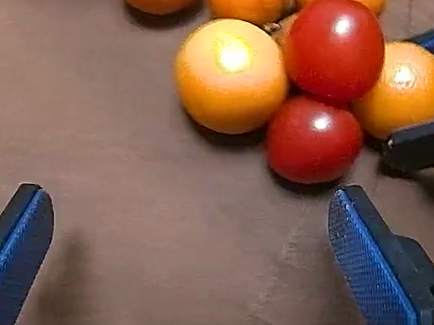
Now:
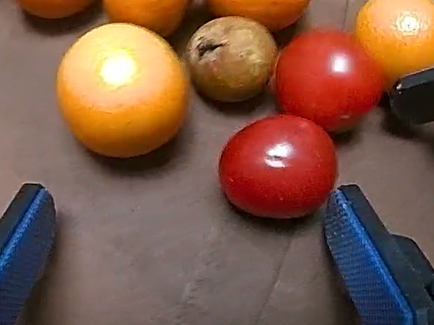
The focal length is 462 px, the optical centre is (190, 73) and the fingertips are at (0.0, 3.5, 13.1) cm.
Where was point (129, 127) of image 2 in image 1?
[245, 105]
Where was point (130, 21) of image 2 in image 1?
[237, 18]
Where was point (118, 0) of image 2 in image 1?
[225, 0]
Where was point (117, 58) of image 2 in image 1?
[234, 48]
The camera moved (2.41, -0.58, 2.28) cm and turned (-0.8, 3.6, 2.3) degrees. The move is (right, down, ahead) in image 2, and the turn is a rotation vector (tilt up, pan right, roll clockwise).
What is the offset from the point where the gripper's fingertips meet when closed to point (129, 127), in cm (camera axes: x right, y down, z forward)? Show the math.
Match in image 1: (245, 105)
Lens distortion: small
Without the rotation = (245, 105) rotated by (0.8, -3.6, -2.3) degrees = (217, 97)
Shift in x = 217 - 129 = 88 px
Pixels from centre = 217 - 190 = 27 px
Depth = (focal length · move right - pixels from centre · move ahead) / shift = (462 · 2.41 - 27 · 2.28) / 88 = (1113.42 - 61.56) / 88 = 1051.86 / 88 = 12.0 cm
Right of the camera = (x - centre x) · depth / focal length = (129 - 190) · 12.0 / 462 = -1.6 cm
Down from the camera = (y - centre y) · depth / focal length = (127 - 73) · 12.0 / 462 = 1.4 cm
From the fingertips = (right, down, depth) - fingertips = (-1.6, 1.4, 12.0) - (0.0, 3.5, 13.1) = (-1.6, -2.1, -1.1) cm
Between the fingers? no
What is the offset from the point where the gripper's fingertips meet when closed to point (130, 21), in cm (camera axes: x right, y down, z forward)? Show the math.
Match in image 1: (237, 18)
Lens distortion: small
Without the rotation = (237, 18) rotated by (0.8, -3.6, -2.3) degrees = (206, 10)
Shift in x = 206 - 130 = 76 px
Pixels from centre = 206 - 190 = 16 px
Depth = (focal length · move right - pixels from centre · move ahead) / shift = (462 · 2.41 - 16 · 2.28) / 76 = (1113.42 - 36.48) / 76 = 1076.94 / 76 = 14.2 cm
Right of the camera = (x - centre x) · depth / focal length = (130 - 190) · 14.2 / 462 = -1.8 cm
Down from the camera = (y - centre y) · depth / focal length = (21 - 73) · 14.2 / 462 = -1.6 cm
From the fingertips = (right, down, depth) - fingertips = (-1.8, -1.6, 14.2) - (0.0, 3.5, 13.1) = (-1.8, -5.1, 1.1) cm
Between the fingers? no
